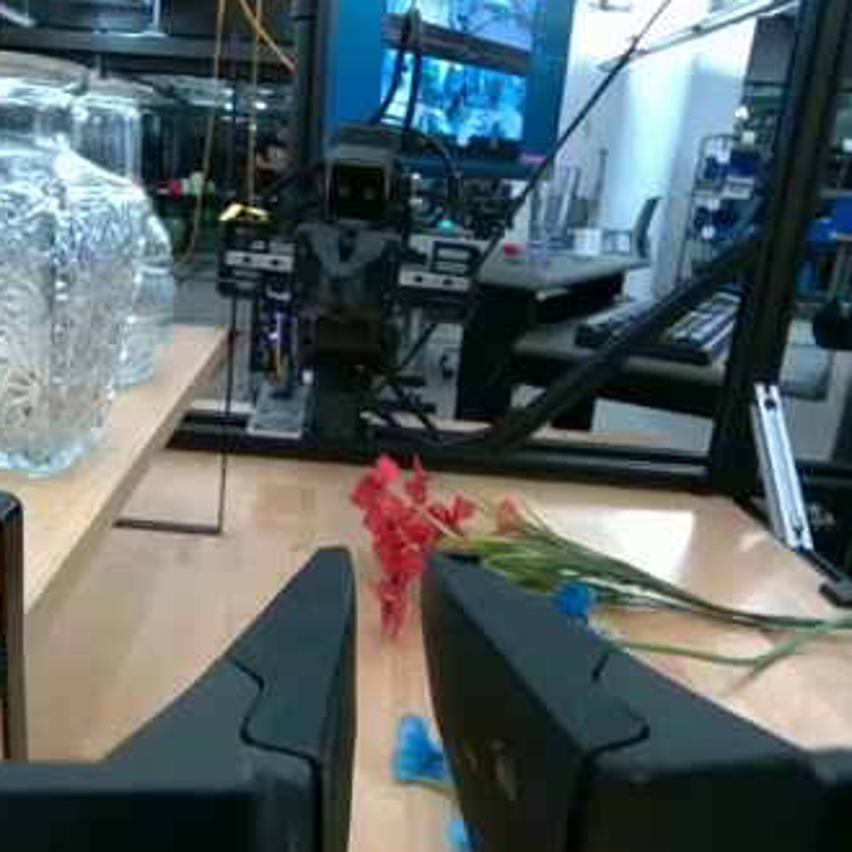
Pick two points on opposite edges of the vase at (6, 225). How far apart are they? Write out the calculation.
Physical size ≈ 13.2 cm
Endpoints: (6, 53), (6, 467)
Size in pixels = 467 - 53 = 414 px
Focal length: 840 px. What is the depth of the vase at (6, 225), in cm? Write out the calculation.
Depth = focal length · physical size / size in pixels = 840 · 13.2 / 414 = 26.8 cm
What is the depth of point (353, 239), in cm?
58.1
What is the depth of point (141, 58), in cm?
421.5
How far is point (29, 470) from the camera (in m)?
0.28
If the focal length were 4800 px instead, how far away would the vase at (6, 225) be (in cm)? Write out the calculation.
Depth = focal length · physical size / size in pixels = 4800 · 13.2 / 414 = 153.0 cm
